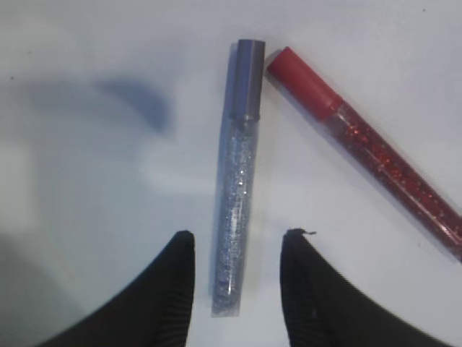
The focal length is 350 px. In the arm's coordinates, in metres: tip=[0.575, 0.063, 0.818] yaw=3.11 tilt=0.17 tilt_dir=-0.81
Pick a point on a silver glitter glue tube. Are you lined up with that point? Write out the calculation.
Silver glitter glue tube: at (237, 181)
Going straight down, the gripper lands at: (248, 206)
Gap right in the image ~ -0.005 m
Gap up in the image ~ 0.012 m
Image right, in the arm's axes = (cos(yaw), sin(yaw)) = (cos(3.11), sin(3.11)) = (-1.000, 0.032)
Image up, in the arm's axes = (-sin(yaw), cos(yaw)) = (-0.032, -1.000)
Move = gap right * image right + gap up * image up = -0.005 * (-1.000, 0.032) + 0.012 * (-0.032, -1.000) = (0.005, -0.012) m
Target = tip + move = (0.575, 0.063) + (0.005, -0.012) = (0.580, 0.051) m
Distance to move = sqrt(0.005**2 + (-0.012)**2) = 0.013 m
Lined up (within 0.02 m)? 0.013 < 0.02, so yes
